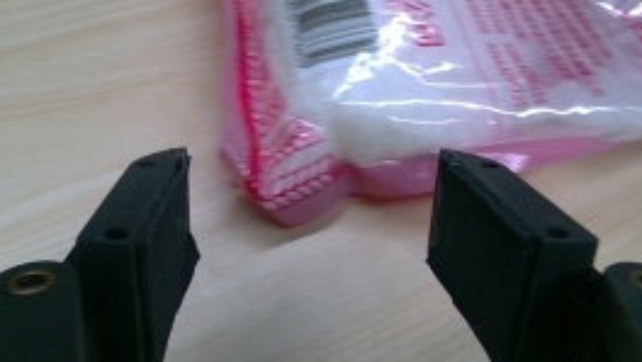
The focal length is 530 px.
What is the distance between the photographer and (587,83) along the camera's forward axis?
0.143m

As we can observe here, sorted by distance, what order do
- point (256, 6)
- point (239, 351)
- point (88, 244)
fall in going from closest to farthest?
point (88, 244)
point (239, 351)
point (256, 6)

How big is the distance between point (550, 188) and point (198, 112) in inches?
4.31

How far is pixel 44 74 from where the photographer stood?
0.533ft

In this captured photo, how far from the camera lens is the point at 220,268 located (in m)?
0.136

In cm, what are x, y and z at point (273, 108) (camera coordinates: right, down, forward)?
(-1.3, -1.9, 14.1)

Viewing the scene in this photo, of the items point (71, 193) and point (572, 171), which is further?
point (572, 171)

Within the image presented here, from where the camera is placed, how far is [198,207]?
0.145 metres

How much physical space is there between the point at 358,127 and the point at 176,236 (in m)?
0.060

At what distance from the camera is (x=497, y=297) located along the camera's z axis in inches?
3.36

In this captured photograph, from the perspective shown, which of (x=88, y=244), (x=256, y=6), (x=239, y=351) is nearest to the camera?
(x=88, y=244)

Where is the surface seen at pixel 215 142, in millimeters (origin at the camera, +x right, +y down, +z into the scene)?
(-32, -12, 157)

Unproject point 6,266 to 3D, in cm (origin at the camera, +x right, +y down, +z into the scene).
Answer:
(-8.1, 2.2, 12.9)

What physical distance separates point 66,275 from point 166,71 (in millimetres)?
112

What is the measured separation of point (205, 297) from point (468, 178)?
0.073m

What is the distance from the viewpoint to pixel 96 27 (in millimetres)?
176

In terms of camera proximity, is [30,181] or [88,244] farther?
[30,181]

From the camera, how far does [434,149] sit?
13.8cm

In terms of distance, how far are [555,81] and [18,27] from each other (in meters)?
0.168

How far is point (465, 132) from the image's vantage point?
138 millimetres

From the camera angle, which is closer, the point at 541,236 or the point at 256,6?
the point at 541,236

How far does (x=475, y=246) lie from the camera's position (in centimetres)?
9.2

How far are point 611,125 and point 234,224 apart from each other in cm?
10.0
